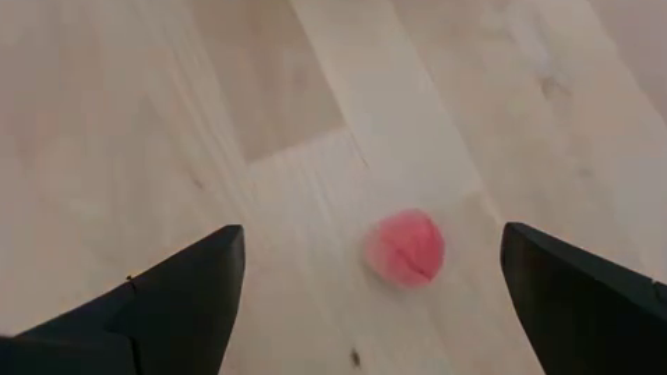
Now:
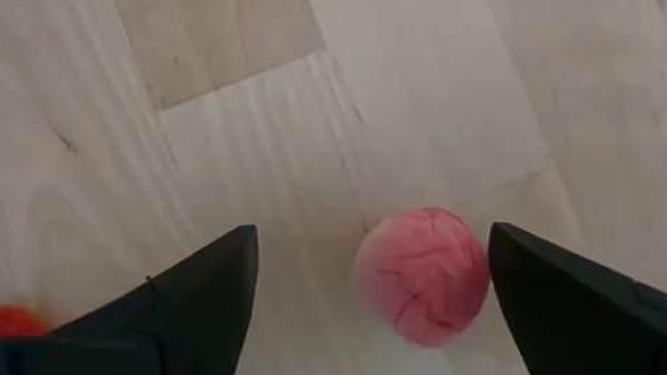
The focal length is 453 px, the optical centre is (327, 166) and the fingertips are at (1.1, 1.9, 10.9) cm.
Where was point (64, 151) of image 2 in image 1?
[195, 187]
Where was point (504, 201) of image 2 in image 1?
[456, 211]
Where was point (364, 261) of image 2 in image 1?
[374, 245]
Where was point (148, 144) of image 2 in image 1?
[243, 182]
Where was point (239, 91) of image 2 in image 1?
[295, 150]
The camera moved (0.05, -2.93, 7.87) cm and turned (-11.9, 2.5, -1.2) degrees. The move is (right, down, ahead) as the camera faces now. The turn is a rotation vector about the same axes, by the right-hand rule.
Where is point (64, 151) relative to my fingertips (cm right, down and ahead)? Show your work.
In image 1: (195, 187)
Lens distortion: small
Corrected for the turn = (195, 187) rotated by (11.9, -2.5, 1.2) degrees = (172, 89)
Parallax in x = 172 - 64 = 108 px
Pixels from centre = 172 - 327 = -155 px
Depth = (focal length * move right - pixels from centre * move ahead) / parallax = (453 * 0.05 - (-155) * 7.87) / 108 = (22.65 - (-1219.85)) / 108 = 1242.5 / 108 = 11.5 cm
Right of the camera = (x - centre x) * depth / focal length = (64 - 327) * 11.5 / 453 = -6.7 cm
Down from the camera = (y - centre y) * depth / focal length = (151 - 166) * 11.5 / 453 = -0.4 cm
From the fingertips = (right, down, depth) - fingertips = (-6.7, -0.4, 11.5) - (1.1, 1.9, 10.9) = (-7.8, -2.3, 0.6) cm
Is that point where the fingertips would close? no
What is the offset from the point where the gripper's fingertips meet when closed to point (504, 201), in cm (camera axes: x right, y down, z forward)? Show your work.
In image 1: (456, 211)
Lens distortion: small
Corrected for the turn = (456, 211) rotated by (11.9, -2.5, 1.2) degrees = (435, 119)
Parallax in y = 119 - 201 = -82 px
Pixels from centre = 119 - 166 = -47 px
Depth = (focal length * move down - pixels from centre * move ahead) / parallax = (453 * (-2.93) - (-47) * 7.87) / (-82) = (-1327.29 - (-369.89)) / (-82) = -957.4 / (-82) = 11.7 cm
Right of the camera = (x - centre x) * depth / focal length = (504 - 327) * 11.7 / 453 = 4.6 cm
Down from the camera = (y - centre y) * depth / focal length = (201 - 166) * 11.7 / 453 = 0.9 cm
From the fingertips = (right, down, depth) - fingertips = (4.6, 0.9, 11.7) - (1.1, 1.9, 10.9) = (3.5, -1.0, 0.8) cm
Is that point where the fingertips would close? maybe
